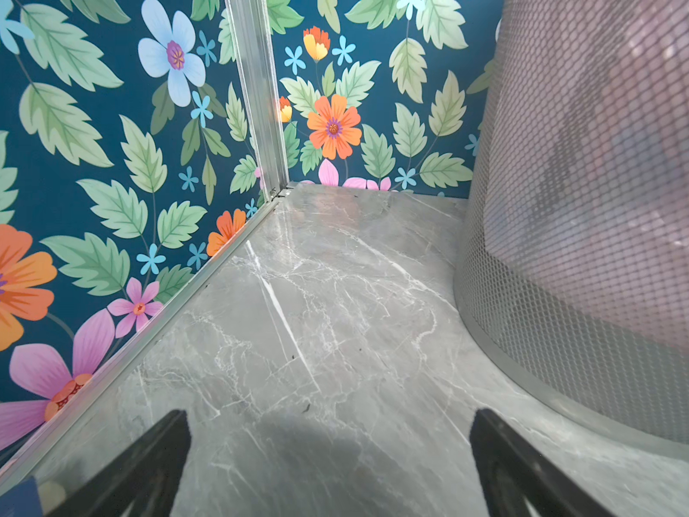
1. Which of these is closer to the viewer: the bin located at 606,224 or the surface at 385,220?
The bin located at 606,224
2. The bin located at 606,224 from the surface at 141,386, distance?
About 0.297 metres
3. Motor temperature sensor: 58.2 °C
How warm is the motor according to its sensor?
The motor temperature reads 58.2 °C.
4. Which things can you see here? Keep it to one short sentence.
I can see a mesh bin, floral-patterned walls, a grey marbled surface, and two dark gripper fingers.
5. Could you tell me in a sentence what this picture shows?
A gripper's view of a grey marble-look surface in a corner with dark blue floral walls, with a grey mesh bin standing on the right.
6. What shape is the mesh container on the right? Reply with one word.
Cylindrical
7. How far from the camera would you say the surface at 361,102 is?
About 0.417 metres
